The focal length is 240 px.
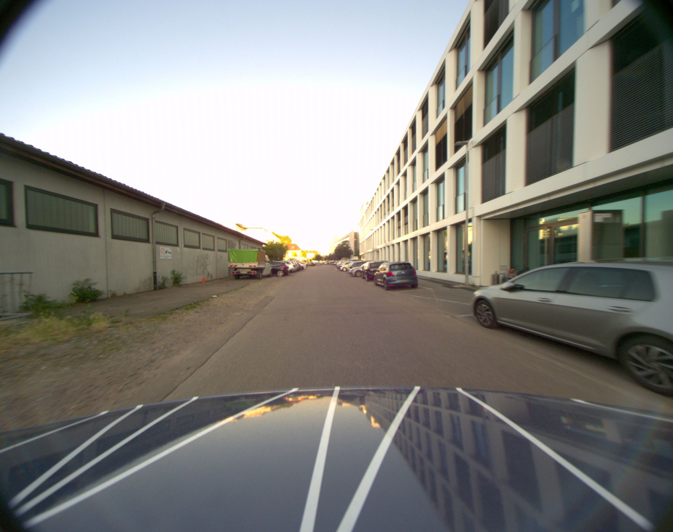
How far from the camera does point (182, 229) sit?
40.6ft

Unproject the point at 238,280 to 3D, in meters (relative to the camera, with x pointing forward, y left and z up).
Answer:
(17.25, 7.25, -0.86)

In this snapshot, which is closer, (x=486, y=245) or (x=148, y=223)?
(x=148, y=223)

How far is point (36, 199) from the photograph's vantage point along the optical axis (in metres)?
5.90

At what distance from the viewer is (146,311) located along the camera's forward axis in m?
6.65

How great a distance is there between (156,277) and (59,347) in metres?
7.40

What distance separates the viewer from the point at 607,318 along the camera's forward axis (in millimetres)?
2980

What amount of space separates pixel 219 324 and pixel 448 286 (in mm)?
10931

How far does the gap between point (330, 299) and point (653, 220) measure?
973 cm

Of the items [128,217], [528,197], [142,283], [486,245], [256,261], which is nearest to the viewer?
[528,197]

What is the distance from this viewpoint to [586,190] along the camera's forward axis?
6.45 metres

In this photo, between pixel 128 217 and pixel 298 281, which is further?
pixel 298 281

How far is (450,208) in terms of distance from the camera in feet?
46.3

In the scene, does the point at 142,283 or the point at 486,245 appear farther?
the point at 486,245

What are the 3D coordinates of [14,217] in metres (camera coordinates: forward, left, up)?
(5.41, 7.40, 1.17)

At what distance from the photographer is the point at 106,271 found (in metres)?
7.79

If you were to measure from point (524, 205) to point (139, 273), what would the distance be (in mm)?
14818

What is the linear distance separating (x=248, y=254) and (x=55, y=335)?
12.4 meters

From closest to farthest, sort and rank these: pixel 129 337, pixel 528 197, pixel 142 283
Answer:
1. pixel 129 337
2. pixel 528 197
3. pixel 142 283

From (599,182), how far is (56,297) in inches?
573

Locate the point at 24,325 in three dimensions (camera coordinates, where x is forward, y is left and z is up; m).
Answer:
(4.44, 5.89, -1.07)

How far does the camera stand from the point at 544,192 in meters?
7.52

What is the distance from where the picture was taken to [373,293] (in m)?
11.3
